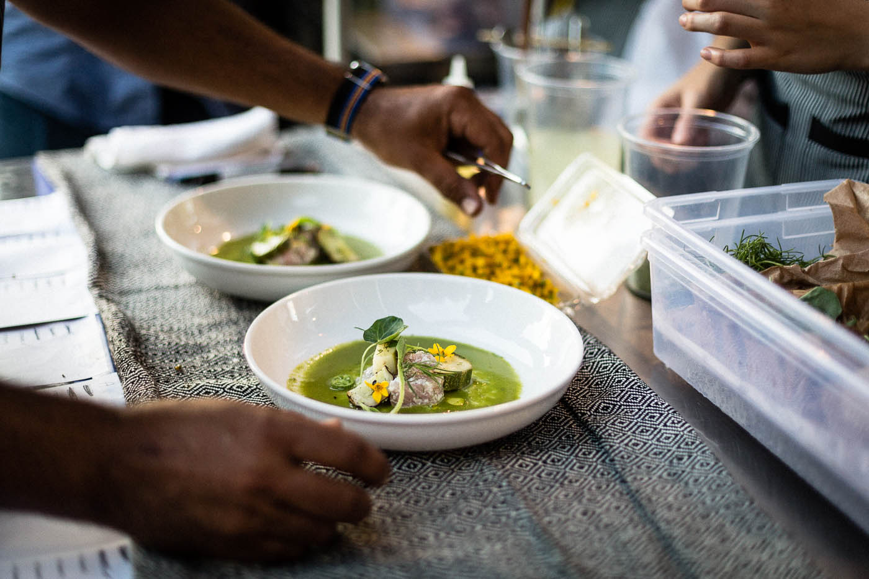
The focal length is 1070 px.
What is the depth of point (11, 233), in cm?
89.2
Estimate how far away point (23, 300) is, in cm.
78.4
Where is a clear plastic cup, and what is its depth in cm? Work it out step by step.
Pixel: (684, 157)
Edge pixels: (625, 282), (720, 112)
Size in the image = √((720 − 625)² + (282 − 112)²) = 195 px
Physical size ≈ 14.6 cm
Distance = focal length × physical size / size in the image = 1070 × 14.6 / 195 = 80.1 cm
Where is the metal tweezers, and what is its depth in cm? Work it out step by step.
Pixel: (486, 167)
Edge pixels: (445, 152), (530, 185)
Size in the image = √((530 − 445)² + (185 − 152)²) = 91 px
Physical size ≈ 7.4 cm
Distance = focal length × physical size / size in the image = 1070 × 7.4 / 91 = 87.0 cm
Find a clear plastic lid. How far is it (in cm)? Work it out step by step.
Pixel: (588, 229)
Edge pixels: (573, 299), (601, 162)
Size in the image = √((601 − 573)² + (299 − 162)²) = 140 px
Physical size ≈ 10.3 cm
Distance = focal length × physical size / size in the image = 1070 × 10.3 / 140 = 78.7 cm
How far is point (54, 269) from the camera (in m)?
0.84
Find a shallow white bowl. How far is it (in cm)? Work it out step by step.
Pixel: (424, 314)
Edge pixels: (244, 338), (580, 359)
Size in the image = √((580 − 244)² + (359 − 338)²) = 337 px
Physical size ≈ 22.4 cm
Distance = focal length × physical size / size in the image = 1070 × 22.4 / 337 = 71.1 cm
